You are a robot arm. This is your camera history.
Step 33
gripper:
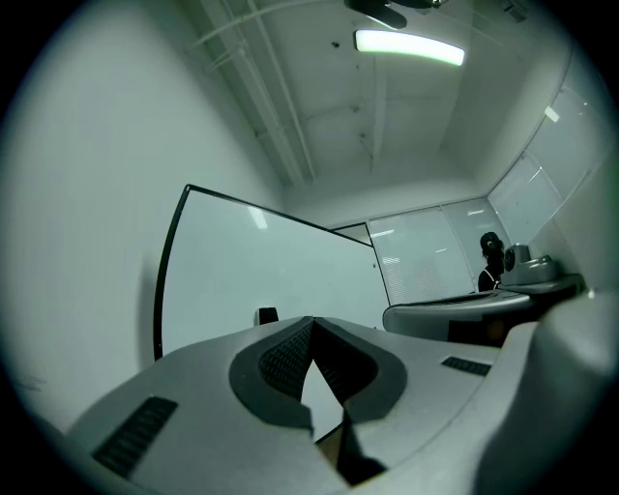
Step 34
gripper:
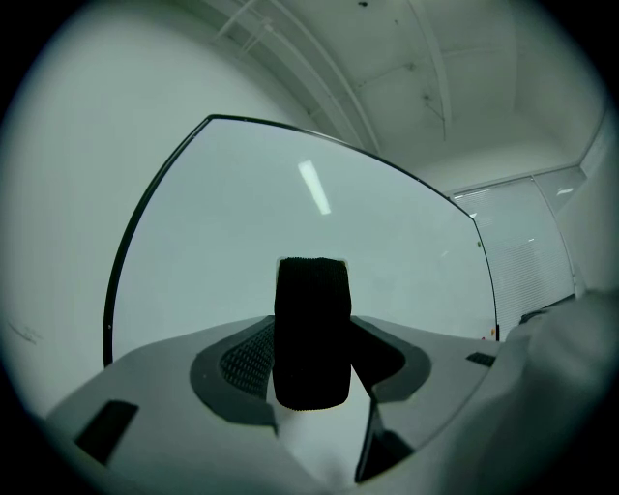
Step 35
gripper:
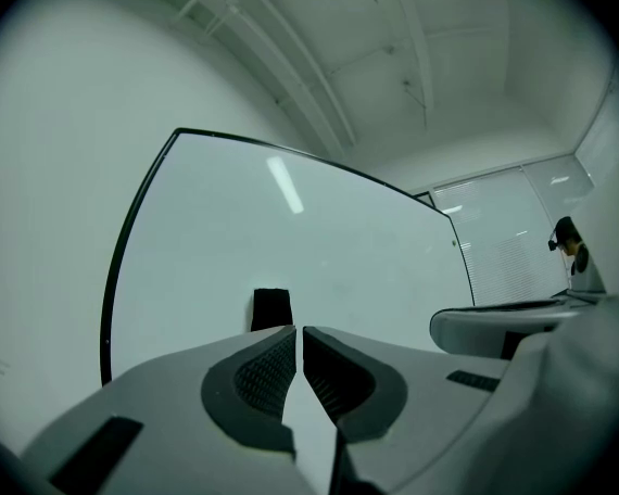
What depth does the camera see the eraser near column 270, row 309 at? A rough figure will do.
0.2 m
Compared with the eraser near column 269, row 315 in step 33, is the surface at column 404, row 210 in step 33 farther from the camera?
Yep
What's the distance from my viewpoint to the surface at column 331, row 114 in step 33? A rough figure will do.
1.6 m
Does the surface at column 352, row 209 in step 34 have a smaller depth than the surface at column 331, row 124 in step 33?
Yep
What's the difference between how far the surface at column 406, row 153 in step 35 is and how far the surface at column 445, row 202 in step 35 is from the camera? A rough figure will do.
0.3 m
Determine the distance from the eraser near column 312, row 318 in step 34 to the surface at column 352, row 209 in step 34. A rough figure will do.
0.2 m
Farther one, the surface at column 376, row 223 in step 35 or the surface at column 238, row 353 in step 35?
The surface at column 376, row 223 in step 35
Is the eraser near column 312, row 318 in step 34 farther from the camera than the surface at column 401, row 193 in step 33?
Nope
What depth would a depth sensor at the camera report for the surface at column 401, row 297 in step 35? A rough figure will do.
0.4 m
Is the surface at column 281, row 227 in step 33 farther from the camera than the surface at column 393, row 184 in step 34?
Yep
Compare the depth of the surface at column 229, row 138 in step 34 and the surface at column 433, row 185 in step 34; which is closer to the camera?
The surface at column 229, row 138 in step 34
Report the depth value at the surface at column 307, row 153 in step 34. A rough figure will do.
0.3 m
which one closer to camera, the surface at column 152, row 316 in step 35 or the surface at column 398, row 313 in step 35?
The surface at column 152, row 316 in step 35
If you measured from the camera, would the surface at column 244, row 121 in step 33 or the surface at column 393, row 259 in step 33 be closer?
The surface at column 244, row 121 in step 33
